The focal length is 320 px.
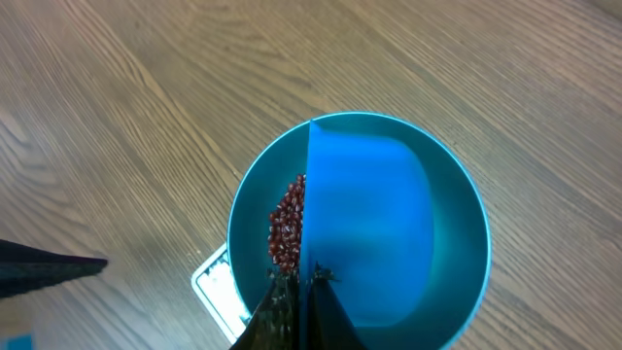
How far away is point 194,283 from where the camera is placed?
11.84 inches

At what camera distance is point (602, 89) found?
0.964ft

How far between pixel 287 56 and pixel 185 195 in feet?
0.612

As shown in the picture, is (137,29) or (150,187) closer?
(150,187)

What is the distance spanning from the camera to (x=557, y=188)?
28.3 cm

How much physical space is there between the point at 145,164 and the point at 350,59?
251mm

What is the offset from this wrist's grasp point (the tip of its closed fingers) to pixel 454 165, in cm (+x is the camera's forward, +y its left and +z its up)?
(10.6, -9.3, 4.0)

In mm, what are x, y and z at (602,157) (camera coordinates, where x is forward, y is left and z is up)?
(283, -266, 14)

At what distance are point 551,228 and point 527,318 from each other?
81mm

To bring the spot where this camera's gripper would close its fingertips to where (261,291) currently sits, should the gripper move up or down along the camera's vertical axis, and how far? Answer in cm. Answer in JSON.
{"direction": "down", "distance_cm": 4.9}

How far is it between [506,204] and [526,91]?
0.371 feet

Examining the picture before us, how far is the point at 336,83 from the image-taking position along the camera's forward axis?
33.3 cm

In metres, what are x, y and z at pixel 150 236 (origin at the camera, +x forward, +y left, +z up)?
(0.331, 0.167, -0.066)

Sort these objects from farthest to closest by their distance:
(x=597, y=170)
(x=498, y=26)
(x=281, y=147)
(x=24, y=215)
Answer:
(x=24, y=215) > (x=498, y=26) > (x=597, y=170) > (x=281, y=147)

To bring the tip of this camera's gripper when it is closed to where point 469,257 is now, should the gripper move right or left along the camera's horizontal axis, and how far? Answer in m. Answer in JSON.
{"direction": "right", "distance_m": 0.105}

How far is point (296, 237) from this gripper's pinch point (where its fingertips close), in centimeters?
15.6

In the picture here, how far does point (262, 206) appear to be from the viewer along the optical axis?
24.8 cm

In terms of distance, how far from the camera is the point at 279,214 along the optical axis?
25.9 cm

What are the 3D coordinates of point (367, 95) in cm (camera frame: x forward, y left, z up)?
(32.5, -6.1, 8.1)

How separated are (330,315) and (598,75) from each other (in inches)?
14.81

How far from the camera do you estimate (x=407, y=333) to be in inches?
8.22

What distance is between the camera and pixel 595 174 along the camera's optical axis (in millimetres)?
281

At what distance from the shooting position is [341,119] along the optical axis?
22.0 cm

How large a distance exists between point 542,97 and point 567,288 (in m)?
0.174

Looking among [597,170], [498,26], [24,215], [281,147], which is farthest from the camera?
[24,215]

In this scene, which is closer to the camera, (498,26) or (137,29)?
(498,26)

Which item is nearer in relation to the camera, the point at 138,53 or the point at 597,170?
the point at 597,170
